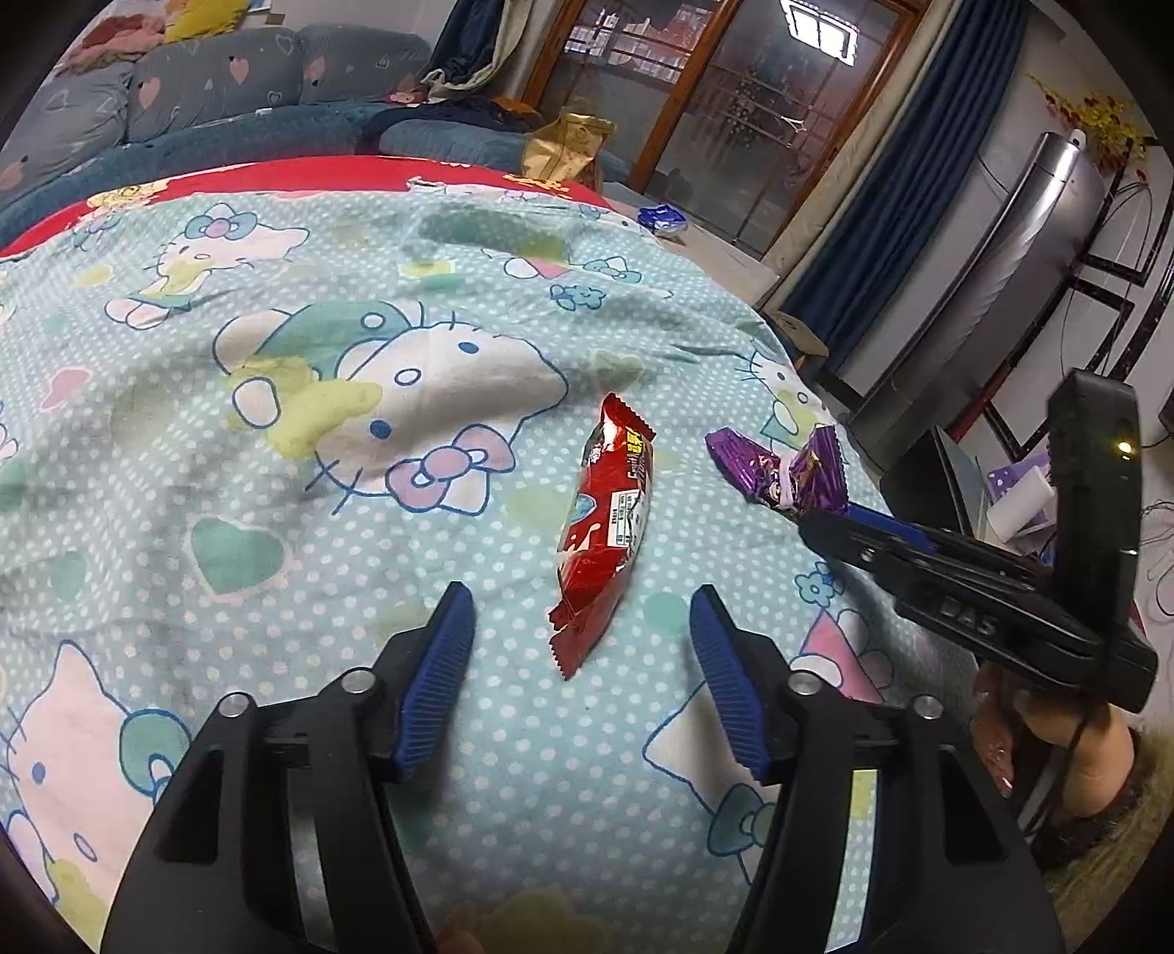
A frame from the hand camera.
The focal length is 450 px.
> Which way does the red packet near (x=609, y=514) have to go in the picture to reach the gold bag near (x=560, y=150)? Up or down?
Up
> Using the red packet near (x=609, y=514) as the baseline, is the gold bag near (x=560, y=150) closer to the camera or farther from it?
Farther
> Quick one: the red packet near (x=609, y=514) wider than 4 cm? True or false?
False
